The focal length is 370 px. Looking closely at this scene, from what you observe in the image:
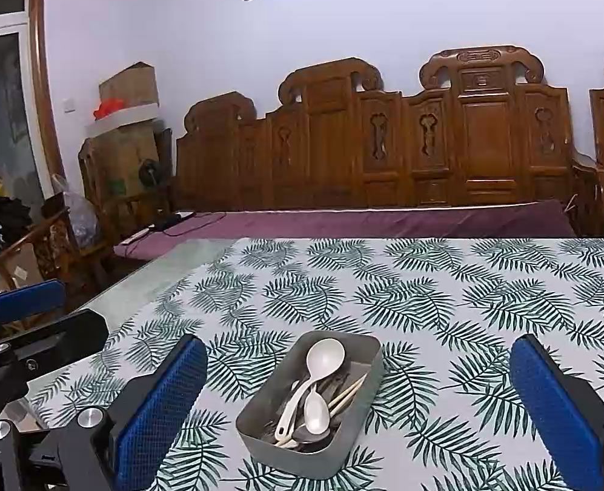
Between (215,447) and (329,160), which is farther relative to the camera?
(329,160)

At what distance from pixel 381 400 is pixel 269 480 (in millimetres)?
178

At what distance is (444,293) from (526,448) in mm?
366

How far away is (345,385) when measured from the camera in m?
0.485

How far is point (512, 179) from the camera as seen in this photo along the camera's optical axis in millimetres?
1275

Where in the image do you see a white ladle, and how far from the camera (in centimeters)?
(323, 356), 51.3 centimeters

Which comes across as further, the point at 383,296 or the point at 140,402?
the point at 383,296

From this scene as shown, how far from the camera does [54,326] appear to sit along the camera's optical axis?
0.128 m

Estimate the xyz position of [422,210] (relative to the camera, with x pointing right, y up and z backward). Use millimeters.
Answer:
(478, 141, -1429)

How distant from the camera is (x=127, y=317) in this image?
814 mm

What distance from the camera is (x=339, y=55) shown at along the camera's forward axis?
156.5cm

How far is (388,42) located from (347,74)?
237 millimetres

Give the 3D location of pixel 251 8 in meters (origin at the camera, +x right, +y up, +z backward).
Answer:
(-0.313, 1.236, -1.680)

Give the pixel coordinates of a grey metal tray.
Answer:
(361, 364)

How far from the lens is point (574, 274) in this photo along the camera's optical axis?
58.0cm

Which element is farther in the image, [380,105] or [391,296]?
[380,105]

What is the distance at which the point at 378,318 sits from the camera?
2.054 ft

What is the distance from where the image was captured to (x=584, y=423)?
0.197ft

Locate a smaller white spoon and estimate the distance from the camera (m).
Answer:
[315,412], 0.418 m

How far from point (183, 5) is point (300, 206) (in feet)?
4.836
